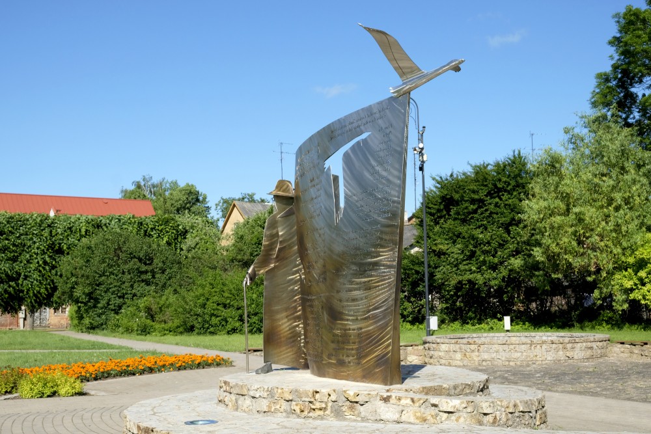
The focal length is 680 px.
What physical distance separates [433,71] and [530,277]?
71.3ft

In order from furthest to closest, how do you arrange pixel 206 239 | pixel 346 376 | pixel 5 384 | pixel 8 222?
1. pixel 206 239
2. pixel 8 222
3. pixel 5 384
4. pixel 346 376

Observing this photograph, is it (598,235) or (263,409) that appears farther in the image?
(598,235)

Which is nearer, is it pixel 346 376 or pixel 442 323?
pixel 346 376

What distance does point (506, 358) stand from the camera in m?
18.2

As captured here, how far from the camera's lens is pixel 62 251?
38.8 meters

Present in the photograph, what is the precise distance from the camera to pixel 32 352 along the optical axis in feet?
71.3

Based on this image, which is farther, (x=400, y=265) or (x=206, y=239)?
(x=206, y=239)

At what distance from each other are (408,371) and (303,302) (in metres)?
1.98

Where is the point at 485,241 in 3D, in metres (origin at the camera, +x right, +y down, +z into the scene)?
(6.91, 1.07, 29.47)

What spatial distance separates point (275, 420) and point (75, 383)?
644 centimetres

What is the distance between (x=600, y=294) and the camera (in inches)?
1002

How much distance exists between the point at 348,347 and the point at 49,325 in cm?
3737

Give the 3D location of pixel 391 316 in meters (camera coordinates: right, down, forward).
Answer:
(0.83, 1.26, 8.62)

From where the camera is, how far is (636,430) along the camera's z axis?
29.2 feet

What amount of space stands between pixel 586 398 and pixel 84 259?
91.5ft

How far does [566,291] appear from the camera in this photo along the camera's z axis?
2908 cm

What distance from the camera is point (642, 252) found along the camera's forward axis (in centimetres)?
2278

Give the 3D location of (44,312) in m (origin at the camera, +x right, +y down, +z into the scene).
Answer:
(-17.38, 5.92, 42.34)

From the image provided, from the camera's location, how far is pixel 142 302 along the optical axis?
32.3 m

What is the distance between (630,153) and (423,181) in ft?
26.3

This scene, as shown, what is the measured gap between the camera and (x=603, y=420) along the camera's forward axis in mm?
9836

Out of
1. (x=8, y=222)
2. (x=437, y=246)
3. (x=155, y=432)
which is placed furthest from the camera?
(x=8, y=222)
